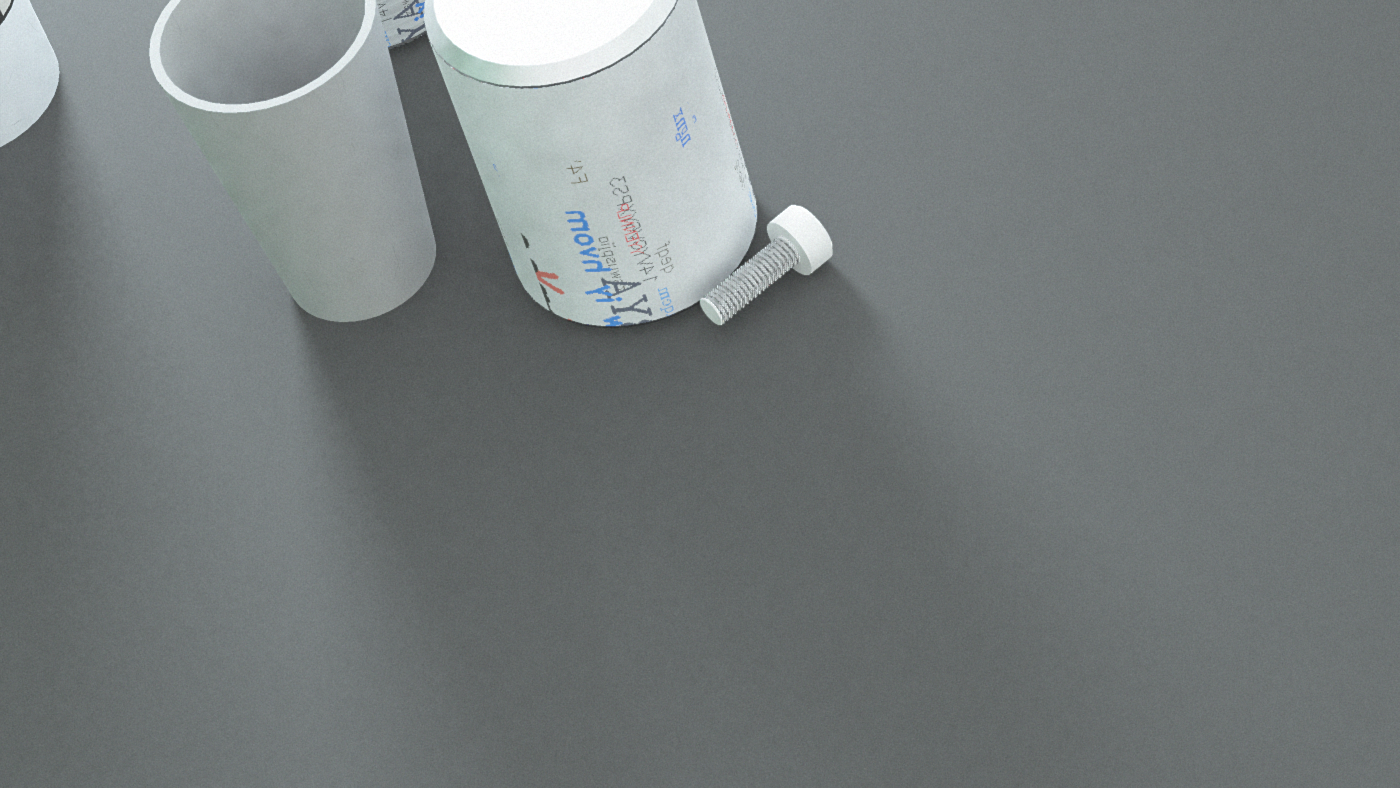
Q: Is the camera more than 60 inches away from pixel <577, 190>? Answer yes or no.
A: No
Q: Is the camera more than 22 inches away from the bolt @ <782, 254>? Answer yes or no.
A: Yes
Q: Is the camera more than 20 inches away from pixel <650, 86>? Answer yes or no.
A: Yes
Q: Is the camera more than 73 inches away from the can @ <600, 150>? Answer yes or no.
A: No
